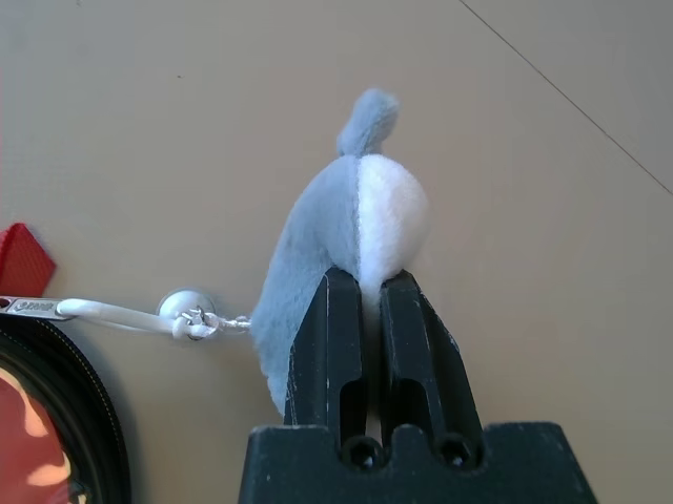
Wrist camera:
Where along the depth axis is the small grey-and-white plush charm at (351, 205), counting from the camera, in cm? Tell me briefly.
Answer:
From the lens, the small grey-and-white plush charm at (351, 205) is about 11.9 centimeters away.
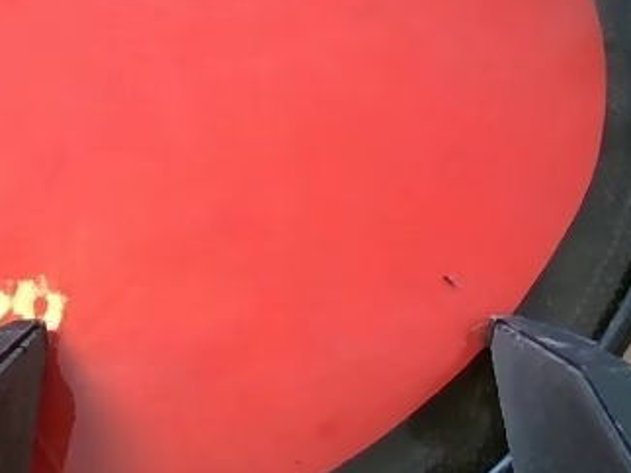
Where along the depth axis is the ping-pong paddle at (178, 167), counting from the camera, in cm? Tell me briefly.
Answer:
From the lens, the ping-pong paddle at (178, 167) is about 13.7 centimeters away.
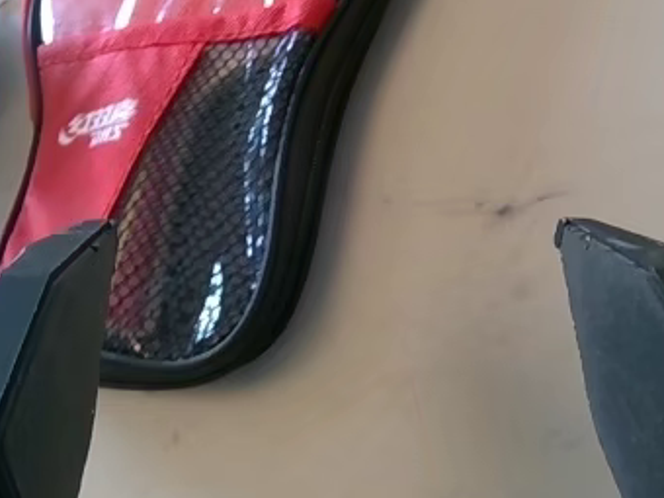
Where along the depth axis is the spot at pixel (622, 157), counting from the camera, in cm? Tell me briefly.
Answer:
From the lens, the spot at pixel (622, 157) is about 20.6 centimeters away.
